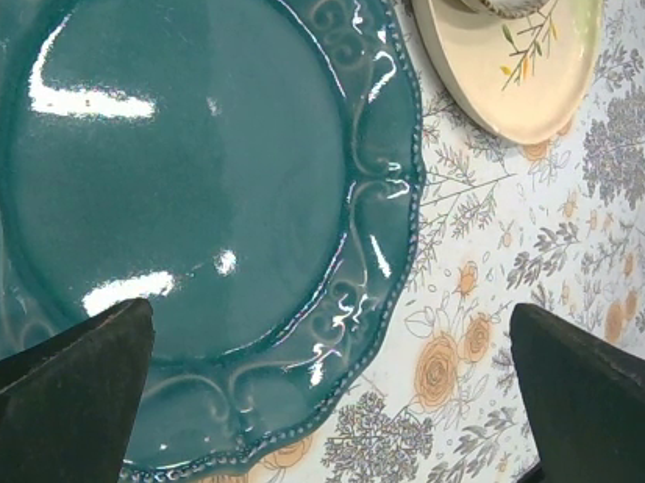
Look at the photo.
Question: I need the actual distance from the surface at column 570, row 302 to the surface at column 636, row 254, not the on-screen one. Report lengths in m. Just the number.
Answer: 0.139

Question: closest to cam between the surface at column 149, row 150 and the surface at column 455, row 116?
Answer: surface at column 149, row 150

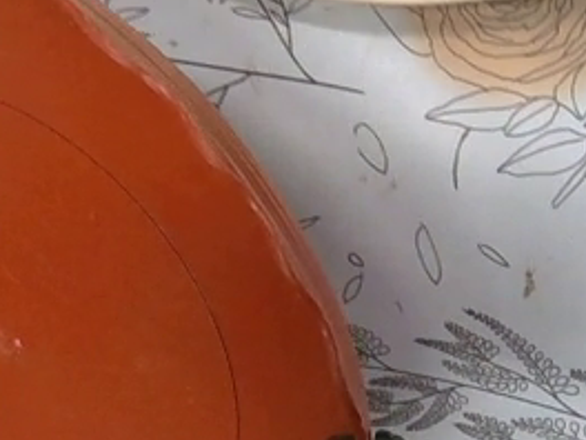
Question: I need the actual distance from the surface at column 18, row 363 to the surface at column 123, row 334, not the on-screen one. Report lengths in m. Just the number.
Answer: 0.030

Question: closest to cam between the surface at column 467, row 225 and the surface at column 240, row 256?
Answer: surface at column 240, row 256

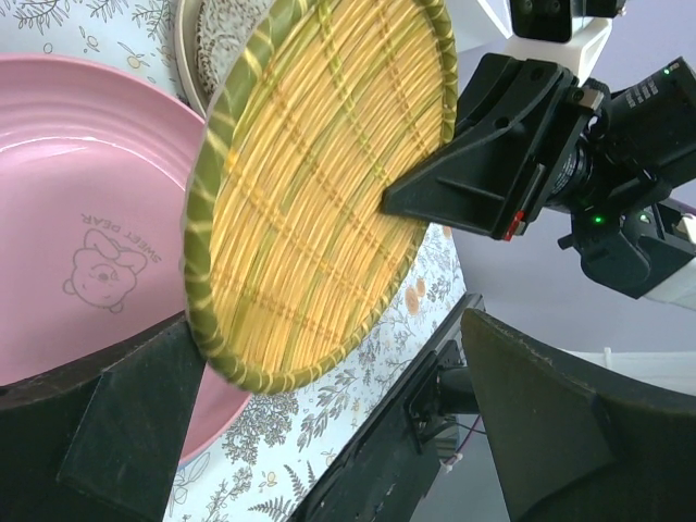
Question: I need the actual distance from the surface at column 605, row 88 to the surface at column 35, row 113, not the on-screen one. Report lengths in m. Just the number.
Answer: 0.316

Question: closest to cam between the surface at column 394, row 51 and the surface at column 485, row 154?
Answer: surface at column 394, row 51

